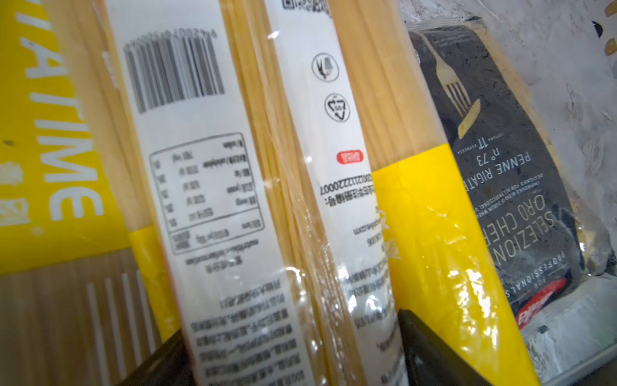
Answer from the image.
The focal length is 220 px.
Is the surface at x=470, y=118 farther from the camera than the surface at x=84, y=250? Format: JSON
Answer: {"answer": true}
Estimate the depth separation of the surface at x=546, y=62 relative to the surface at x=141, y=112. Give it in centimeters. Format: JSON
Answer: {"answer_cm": 24}
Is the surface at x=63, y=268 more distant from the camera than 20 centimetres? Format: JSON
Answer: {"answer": false}
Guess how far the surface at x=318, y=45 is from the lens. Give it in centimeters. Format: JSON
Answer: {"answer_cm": 8}
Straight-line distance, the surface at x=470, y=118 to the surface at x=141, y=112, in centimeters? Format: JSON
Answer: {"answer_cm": 20}
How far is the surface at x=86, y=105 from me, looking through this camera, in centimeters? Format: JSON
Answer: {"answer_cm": 9}
